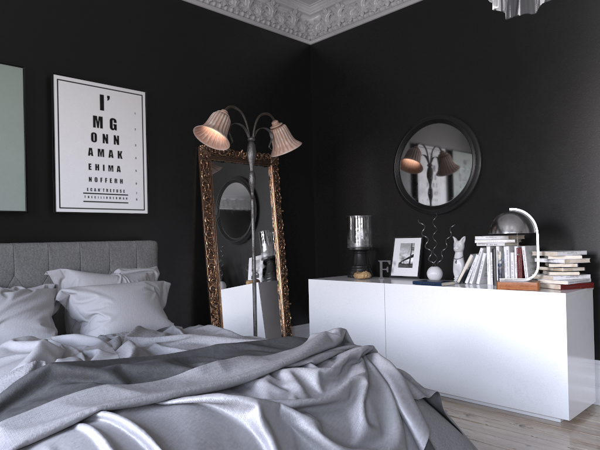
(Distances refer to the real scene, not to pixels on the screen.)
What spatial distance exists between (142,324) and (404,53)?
353 centimetres

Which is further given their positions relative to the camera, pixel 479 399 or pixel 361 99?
pixel 361 99

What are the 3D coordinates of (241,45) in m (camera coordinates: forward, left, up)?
(5.30, 0.60, 1.93)

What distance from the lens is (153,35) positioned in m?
4.61

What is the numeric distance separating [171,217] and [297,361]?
265cm

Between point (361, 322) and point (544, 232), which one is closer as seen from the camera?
point (544, 232)

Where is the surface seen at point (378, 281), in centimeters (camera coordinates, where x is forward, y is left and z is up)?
(469, -71, -42)

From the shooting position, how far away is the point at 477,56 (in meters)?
4.55

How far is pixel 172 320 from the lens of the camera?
184 inches

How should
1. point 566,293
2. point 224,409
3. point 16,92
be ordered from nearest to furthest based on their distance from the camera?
point 224,409 → point 566,293 → point 16,92

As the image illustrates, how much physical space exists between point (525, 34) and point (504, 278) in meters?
2.00

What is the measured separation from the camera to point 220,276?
4892 mm

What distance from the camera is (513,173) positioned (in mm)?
4327

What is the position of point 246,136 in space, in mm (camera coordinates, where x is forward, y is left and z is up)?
(5318, 549, 1009)

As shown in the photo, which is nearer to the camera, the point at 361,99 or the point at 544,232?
the point at 544,232

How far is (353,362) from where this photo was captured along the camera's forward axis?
2.53m

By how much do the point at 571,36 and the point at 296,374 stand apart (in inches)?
136

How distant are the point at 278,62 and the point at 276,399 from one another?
439cm

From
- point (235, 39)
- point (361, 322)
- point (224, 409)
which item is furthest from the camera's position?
point (235, 39)

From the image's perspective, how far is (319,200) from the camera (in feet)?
19.5

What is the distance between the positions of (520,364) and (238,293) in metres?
2.57

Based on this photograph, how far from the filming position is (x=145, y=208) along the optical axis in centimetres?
447

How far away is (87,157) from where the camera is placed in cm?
413
